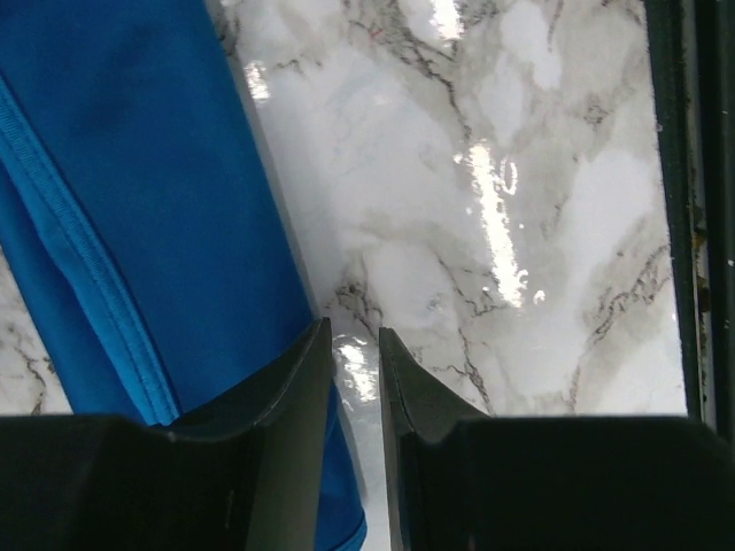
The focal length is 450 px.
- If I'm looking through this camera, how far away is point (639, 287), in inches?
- 6.4in
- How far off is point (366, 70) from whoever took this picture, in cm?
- 13.8cm
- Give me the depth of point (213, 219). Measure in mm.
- 137mm
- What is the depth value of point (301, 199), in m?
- 0.149m
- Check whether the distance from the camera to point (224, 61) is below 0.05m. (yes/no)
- no
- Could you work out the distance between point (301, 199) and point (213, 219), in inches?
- 1.1in
